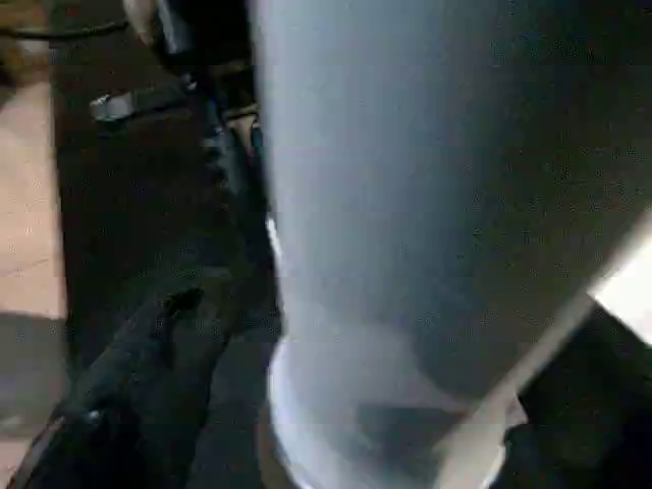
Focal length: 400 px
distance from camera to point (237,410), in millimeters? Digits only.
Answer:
217
